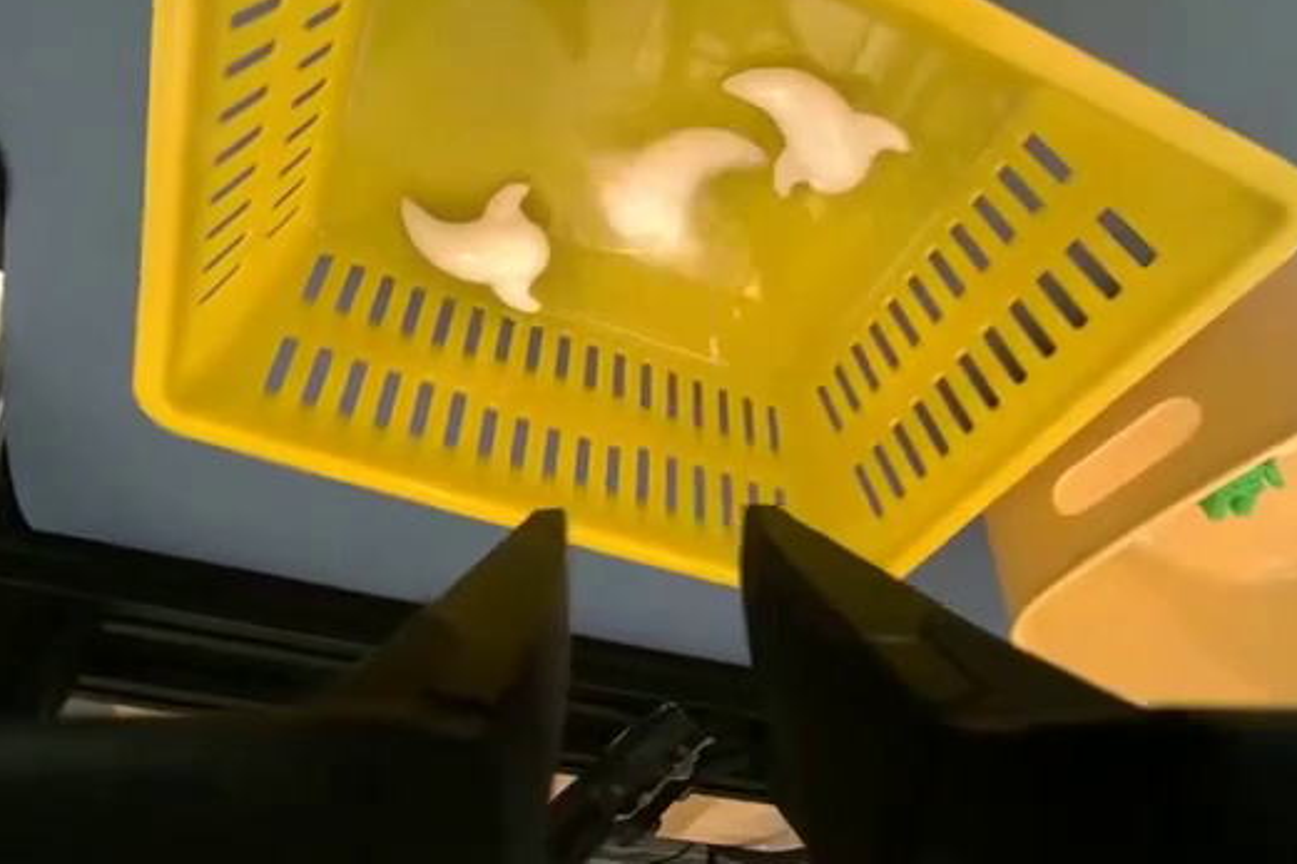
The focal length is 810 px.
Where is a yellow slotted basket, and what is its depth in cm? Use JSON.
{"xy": [857, 387], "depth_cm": 18.4}
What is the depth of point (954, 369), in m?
0.159
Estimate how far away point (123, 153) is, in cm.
16.7
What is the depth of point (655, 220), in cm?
17.2
